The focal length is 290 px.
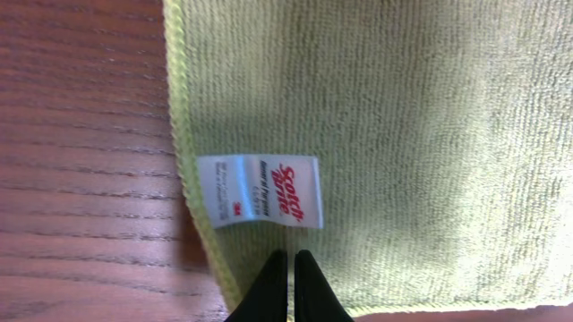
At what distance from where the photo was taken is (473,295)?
10.8 centimetres

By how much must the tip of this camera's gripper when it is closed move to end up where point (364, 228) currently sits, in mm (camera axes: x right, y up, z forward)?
(26, 11, 2)

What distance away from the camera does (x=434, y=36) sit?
0.089m

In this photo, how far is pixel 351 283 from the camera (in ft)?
0.332

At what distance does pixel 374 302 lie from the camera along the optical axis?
0.342 feet

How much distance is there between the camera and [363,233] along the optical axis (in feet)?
0.321

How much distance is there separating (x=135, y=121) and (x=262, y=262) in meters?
0.060

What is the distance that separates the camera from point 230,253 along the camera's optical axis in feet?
0.311

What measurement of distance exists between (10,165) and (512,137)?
159 mm

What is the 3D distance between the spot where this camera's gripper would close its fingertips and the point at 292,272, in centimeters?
0.4

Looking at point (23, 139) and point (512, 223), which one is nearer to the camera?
point (23, 139)

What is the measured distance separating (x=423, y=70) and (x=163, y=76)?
7.9 cm

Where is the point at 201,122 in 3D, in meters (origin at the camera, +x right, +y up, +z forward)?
(-0.026, 0.011, 0.086)

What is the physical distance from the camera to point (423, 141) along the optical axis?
95 mm

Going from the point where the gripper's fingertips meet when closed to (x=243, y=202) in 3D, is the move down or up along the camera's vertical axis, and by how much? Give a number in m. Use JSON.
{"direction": "up", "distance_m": 0.021}

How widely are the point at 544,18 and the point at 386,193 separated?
75 millimetres

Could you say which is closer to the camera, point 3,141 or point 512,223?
point 3,141

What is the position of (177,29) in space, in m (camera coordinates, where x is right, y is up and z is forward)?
(-0.031, 0.037, 0.081)

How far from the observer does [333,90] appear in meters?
0.088

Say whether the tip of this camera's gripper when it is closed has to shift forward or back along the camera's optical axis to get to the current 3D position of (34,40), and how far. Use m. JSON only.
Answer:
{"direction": "back", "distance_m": 0.017}

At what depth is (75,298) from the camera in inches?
3.74

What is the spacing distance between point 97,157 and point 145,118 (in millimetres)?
19

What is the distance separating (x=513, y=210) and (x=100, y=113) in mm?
141

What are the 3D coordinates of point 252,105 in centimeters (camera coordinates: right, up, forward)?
(-1.1, 1.7, 8.6)
